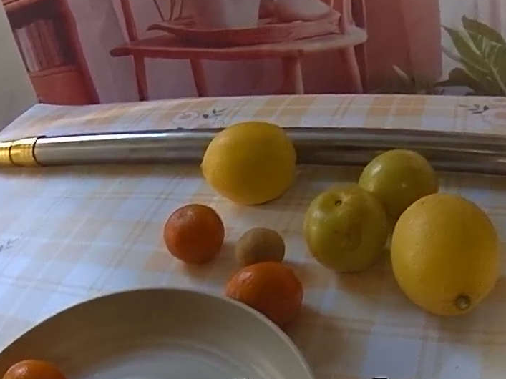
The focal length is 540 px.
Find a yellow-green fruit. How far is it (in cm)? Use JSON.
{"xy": [444, 242], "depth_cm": 24.1}
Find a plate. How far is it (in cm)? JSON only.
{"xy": [138, 355], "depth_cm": 27.2}
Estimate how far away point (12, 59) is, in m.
1.134
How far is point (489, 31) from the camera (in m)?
0.658
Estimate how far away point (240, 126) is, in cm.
35.0
